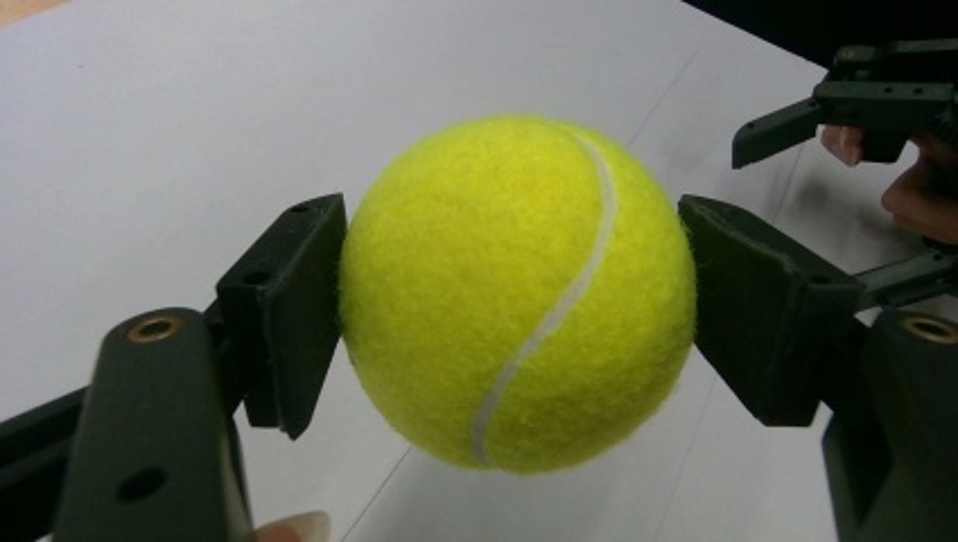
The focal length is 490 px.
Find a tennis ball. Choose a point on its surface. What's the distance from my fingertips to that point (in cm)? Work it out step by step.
Where the fingertips would meet: pixel (500, 250), depth ≈ 10.8 cm
Tennis ball: pixel (516, 276), depth ≈ 7.5 cm
Ahead = object depth - fingertip depth = 7.5 - 10.8 = -3.3 cm
Right of the fingertips ≈ 0.1 cm
Down from the fingertips ≈ 0.5 cm
Distance = sqrt(ahead^2 + right^2 + down^2) = sqrt((-3.3)^2 + 0.1^2 + 0.5^2) = 3.3 cm
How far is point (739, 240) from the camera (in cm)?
8.8
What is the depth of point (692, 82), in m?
0.341
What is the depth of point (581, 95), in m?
0.310
